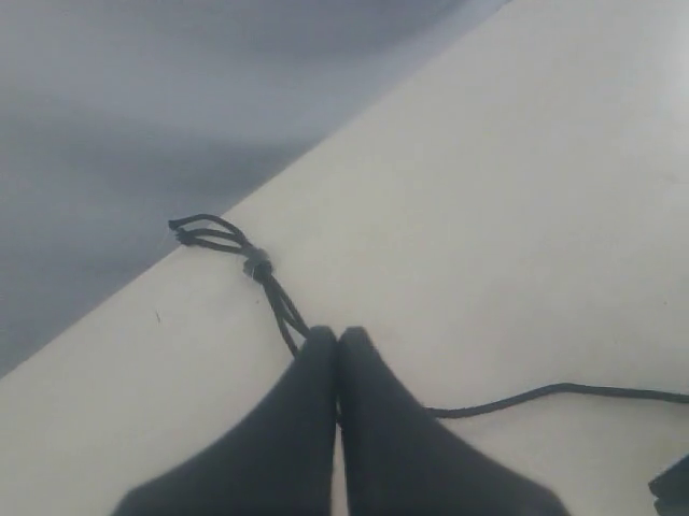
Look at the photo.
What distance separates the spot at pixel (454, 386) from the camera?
451 millimetres

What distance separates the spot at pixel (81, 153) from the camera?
830 millimetres

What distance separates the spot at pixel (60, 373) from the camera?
580 millimetres

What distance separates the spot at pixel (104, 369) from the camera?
568 millimetres

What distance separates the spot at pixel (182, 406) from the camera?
511 millimetres

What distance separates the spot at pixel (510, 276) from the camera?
511 millimetres

